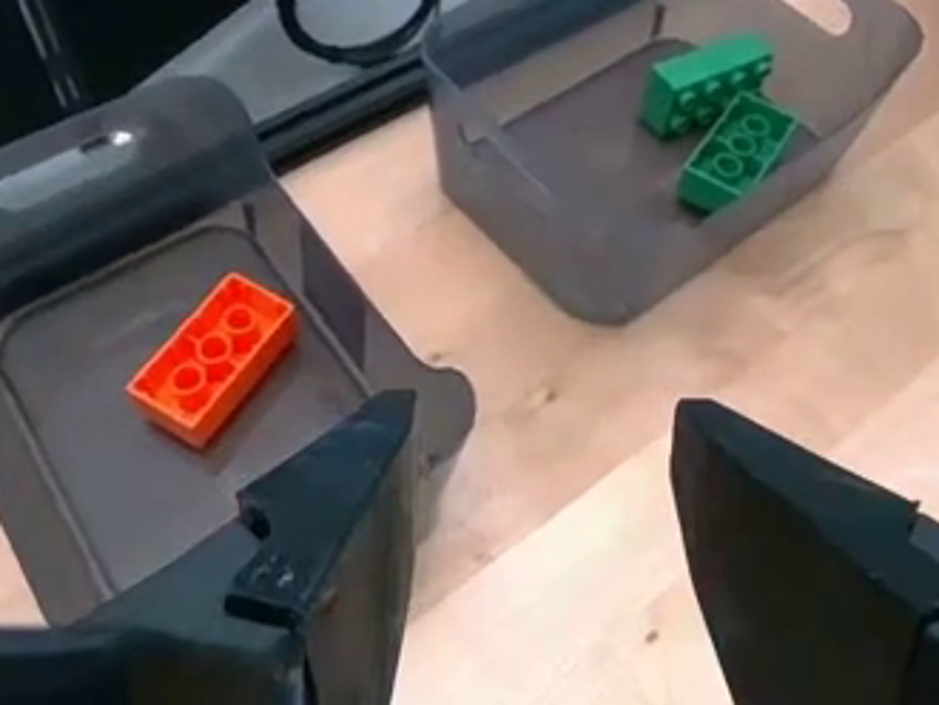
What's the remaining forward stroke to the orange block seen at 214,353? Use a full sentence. The axial distance from the jaws to the orange block seen at 214,353 is 237 millimetres.
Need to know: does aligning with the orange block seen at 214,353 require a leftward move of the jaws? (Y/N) Y
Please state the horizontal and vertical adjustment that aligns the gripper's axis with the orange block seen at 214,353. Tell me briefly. It's 108 millimetres left and 91 millimetres down.
